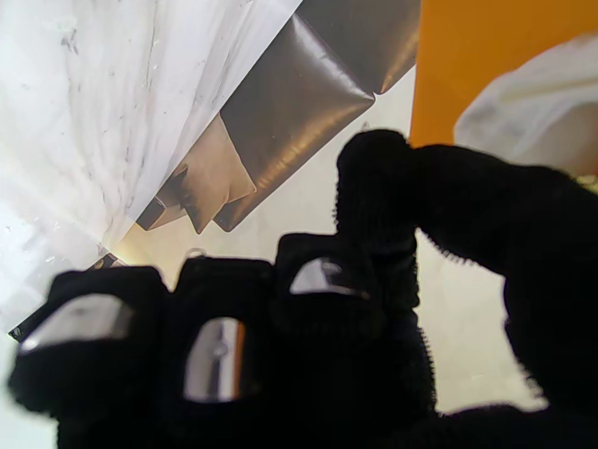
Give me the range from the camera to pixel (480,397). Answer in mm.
The camera is 734 millimeters from pixel (480,397).

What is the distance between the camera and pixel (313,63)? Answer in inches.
Estimated at 21.2 inches.

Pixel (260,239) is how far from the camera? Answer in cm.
It's 70.0 centimeters away.

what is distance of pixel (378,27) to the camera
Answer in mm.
It's roughly 496 millimeters from the lens.

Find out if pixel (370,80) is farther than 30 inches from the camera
Nope.

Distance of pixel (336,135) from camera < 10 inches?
Nope.

